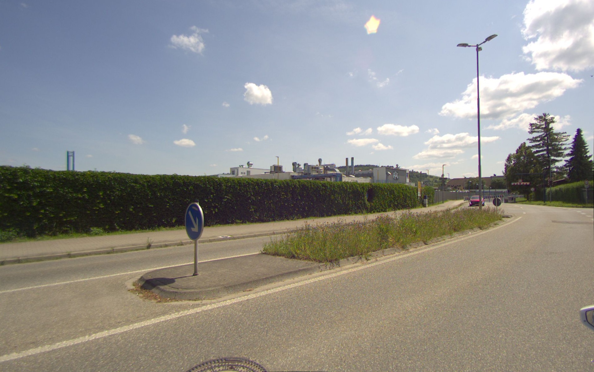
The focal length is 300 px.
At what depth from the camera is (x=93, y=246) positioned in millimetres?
8906

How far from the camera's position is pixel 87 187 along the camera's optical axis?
38.4 feet

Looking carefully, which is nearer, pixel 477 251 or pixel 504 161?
pixel 477 251

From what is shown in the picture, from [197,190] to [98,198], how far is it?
12.9 feet

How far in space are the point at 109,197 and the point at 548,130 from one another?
3436 inches

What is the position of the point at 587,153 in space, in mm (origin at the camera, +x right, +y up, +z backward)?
(60406, 6897, -63817)

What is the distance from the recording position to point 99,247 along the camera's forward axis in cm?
887

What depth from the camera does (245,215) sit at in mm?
16291

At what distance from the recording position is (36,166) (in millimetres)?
11154

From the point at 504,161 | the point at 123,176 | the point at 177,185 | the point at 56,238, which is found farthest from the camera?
the point at 504,161

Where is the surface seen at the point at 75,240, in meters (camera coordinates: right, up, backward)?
(-7.25, -1.62, -9.89)

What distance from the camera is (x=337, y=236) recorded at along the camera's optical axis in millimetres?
7364

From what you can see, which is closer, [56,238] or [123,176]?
[56,238]

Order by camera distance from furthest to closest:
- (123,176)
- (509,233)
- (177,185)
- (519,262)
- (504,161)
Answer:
(504,161), (177,185), (123,176), (509,233), (519,262)

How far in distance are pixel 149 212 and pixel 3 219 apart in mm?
4521

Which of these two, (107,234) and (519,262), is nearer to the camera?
(519,262)

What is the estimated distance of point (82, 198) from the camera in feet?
38.1

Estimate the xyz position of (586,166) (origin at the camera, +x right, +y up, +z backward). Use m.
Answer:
(59.18, 4.40, -62.78)

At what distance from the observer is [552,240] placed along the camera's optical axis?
9.65 metres

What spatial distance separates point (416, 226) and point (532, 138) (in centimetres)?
7738

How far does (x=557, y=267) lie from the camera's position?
20.0ft

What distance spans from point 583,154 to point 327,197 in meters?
70.8

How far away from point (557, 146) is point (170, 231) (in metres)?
84.7
